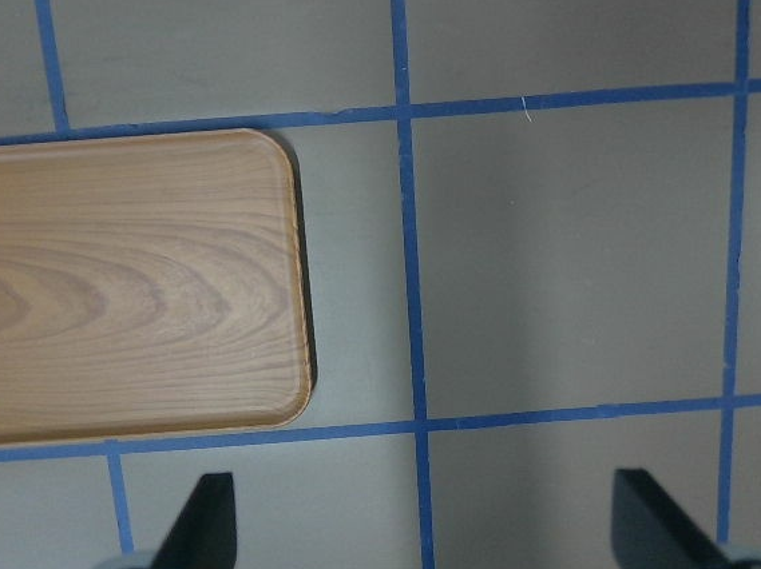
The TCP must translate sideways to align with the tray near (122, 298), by 19.7cm left.
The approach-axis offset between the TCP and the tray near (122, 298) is 30.0cm.
